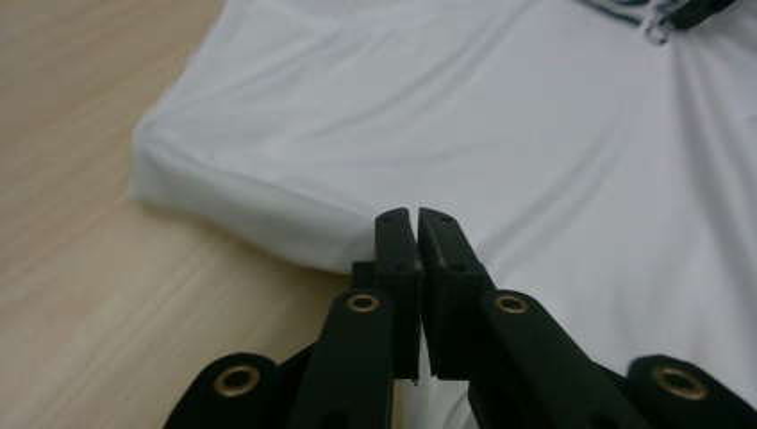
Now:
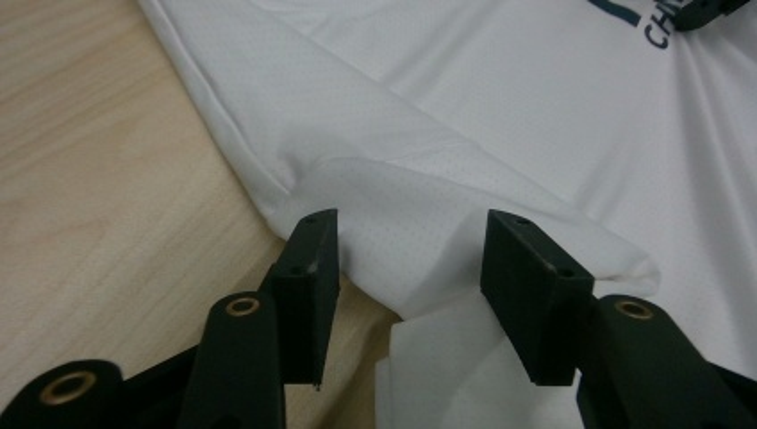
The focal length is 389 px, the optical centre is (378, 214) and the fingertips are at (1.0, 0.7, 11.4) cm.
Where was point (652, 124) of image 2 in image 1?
[646, 115]
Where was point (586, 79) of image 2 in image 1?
[586, 83]
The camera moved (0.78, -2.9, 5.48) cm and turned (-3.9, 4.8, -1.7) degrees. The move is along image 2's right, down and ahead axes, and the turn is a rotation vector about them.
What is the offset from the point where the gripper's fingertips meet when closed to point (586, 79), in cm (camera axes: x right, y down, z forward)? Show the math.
Match in image 1: (586, 83)
Lens distortion: small
With the camera's turn undone = (586, 83) rotated by (3.9, -4.8, 1.7) degrees = (554, 65)
Parallax in x = 554 - 586 = -32 px
Pixels from centre = 554 - 378 = 176 px
Depth = (focal length * move right - pixels from centre * move ahead) / parallax = (389 * 0.78 - 176 * 5.48) / (-32) = (303.42 - 964.48) / (-32) = -661.06 / (-32) = 20.7 cm
Right of the camera ~ 11.2 cm
Down from the camera ~ -7.3 cm
From the fingertips = (right, down, depth) - fingertips = (11.2, -7.3, 20.7) - (1.0, 0.7, 11.4) = (10.2, -8.0, 9.3) cm
Between the fingers? no
